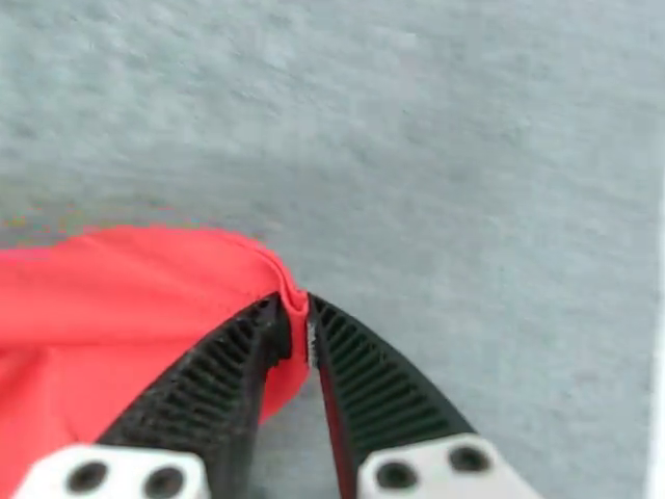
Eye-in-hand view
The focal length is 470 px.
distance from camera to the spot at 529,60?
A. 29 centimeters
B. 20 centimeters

A

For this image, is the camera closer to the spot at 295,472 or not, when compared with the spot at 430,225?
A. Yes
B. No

A

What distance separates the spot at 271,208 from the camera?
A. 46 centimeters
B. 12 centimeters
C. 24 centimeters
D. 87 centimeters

C

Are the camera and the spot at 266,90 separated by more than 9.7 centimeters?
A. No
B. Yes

B

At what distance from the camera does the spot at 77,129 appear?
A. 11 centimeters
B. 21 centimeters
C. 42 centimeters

B

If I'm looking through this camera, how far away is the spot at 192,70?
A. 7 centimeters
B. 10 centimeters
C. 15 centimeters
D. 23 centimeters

D

